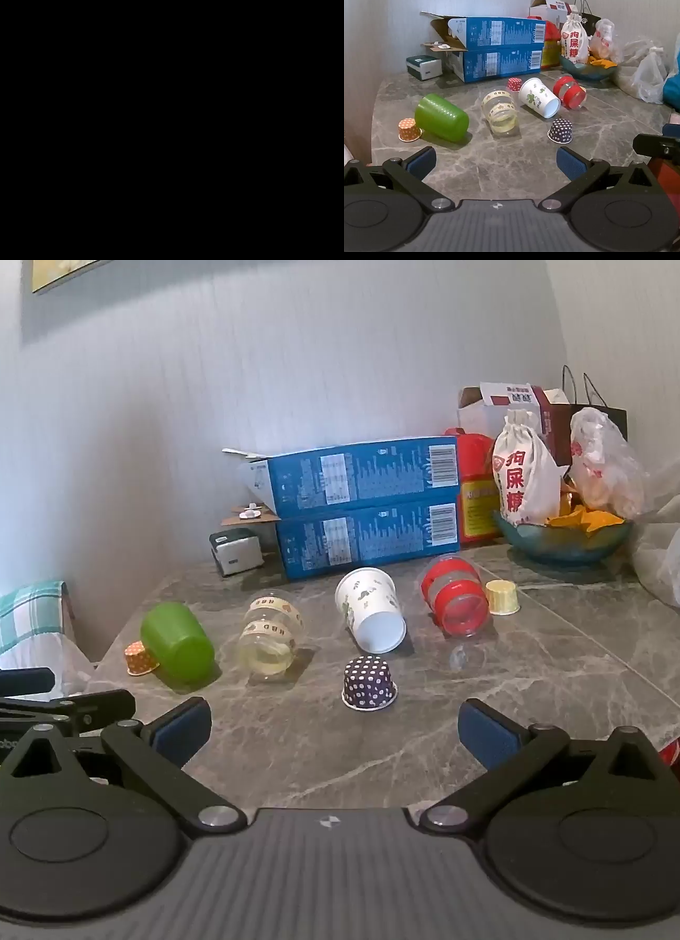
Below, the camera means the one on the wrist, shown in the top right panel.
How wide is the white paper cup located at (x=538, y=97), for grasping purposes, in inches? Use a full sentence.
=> Edge to edge, the white paper cup located at (x=538, y=97) spans 2.3 in.
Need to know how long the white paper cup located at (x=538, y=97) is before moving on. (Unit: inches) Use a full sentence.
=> The longest visible dimension of the white paper cup located at (x=538, y=97) is 3.9 in.
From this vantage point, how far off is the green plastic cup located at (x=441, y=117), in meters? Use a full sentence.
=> Seen from the camera, the green plastic cup located at (x=441, y=117) lies at a depth of 0.301 m.
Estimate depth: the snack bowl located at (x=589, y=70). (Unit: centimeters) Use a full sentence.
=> Looking through the camera, the snack bowl located at (x=589, y=70) is about 57.3 cm away.
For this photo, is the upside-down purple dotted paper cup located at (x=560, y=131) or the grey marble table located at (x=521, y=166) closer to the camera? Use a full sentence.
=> From the camera's viewpoint, the closer of the upside-down purple dotted paper cup located at (x=560, y=131) and the grey marble table located at (x=521, y=166) is the grey marble table.
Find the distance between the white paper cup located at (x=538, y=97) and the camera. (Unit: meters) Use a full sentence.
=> Measured from the camera, the white paper cup located at (x=538, y=97) is 0.387 m away.
